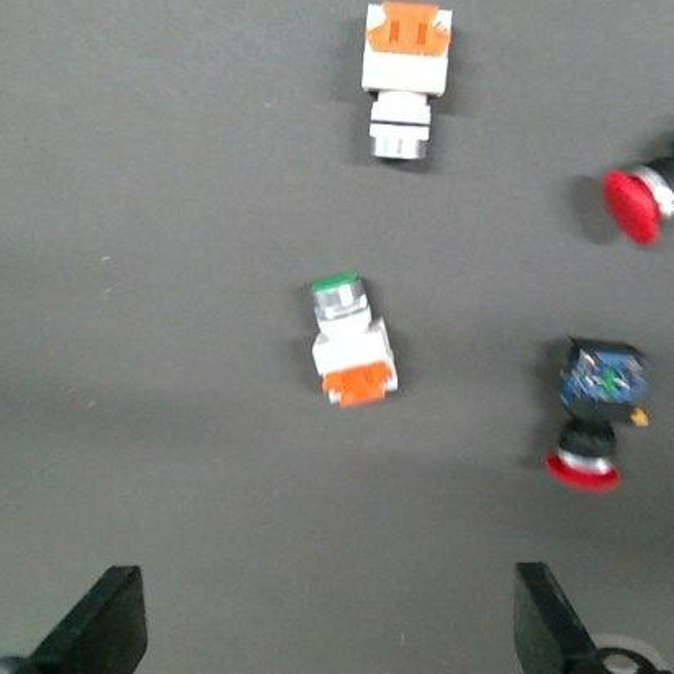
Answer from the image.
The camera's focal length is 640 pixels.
To point right at the green-tipped button @ (x=352, y=342), the image-frame shift for the gripper is up.
The camera is separated from the green-tipped button @ (x=352, y=342) by 318 millimeters.
